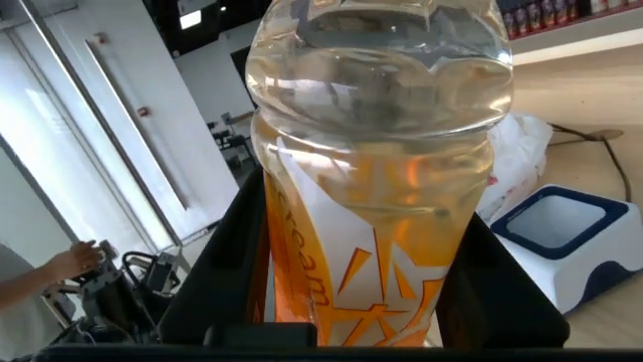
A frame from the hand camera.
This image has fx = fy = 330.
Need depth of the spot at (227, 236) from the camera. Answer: Roughly 8.6 cm
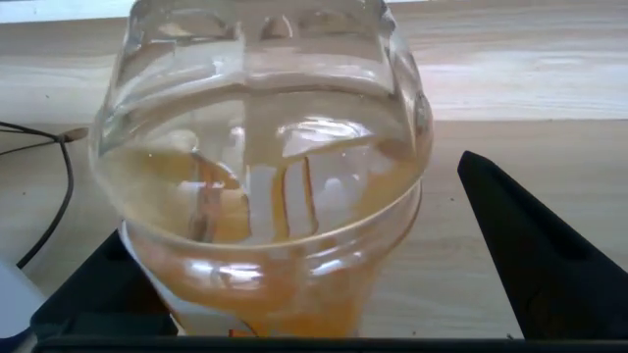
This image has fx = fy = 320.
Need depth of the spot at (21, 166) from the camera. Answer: Roughly 40.0 cm
